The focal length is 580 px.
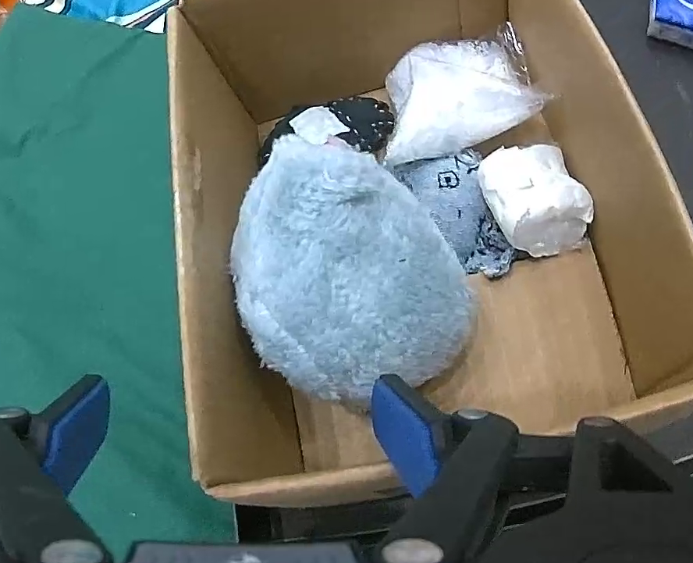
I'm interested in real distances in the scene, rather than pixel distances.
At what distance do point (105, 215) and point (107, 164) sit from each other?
0.03 meters

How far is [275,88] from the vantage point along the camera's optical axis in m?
0.26

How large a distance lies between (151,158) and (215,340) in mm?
179

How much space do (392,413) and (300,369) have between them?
1.72 inches

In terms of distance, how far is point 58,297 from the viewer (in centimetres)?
29.1

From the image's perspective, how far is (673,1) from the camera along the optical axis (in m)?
0.23

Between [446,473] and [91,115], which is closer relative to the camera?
[446,473]

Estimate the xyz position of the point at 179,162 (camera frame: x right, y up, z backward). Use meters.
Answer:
(-0.052, 0.037, -0.175)

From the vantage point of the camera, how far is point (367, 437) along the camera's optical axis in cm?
21.7

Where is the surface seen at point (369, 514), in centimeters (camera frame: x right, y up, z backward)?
(1.1, -8.9, -21.1)

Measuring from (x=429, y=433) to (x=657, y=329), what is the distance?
0.353ft

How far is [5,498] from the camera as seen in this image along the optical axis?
0.06 m

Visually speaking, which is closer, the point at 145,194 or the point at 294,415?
the point at 294,415

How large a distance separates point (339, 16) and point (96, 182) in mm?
177

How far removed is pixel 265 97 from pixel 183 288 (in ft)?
0.44

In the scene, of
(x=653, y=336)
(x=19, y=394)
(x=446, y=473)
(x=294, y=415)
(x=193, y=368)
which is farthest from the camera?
(x=19, y=394)

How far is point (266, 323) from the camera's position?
0.522 feet

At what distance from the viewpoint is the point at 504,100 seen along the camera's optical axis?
0.21m

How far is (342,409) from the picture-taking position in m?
0.22

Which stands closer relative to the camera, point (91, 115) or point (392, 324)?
point (392, 324)

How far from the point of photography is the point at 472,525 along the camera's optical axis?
0.07 meters

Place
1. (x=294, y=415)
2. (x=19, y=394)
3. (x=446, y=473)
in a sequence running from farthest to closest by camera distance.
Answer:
(x=19, y=394) > (x=294, y=415) > (x=446, y=473)

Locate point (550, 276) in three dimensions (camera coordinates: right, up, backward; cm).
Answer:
(8.0, 0.1, -21.6)
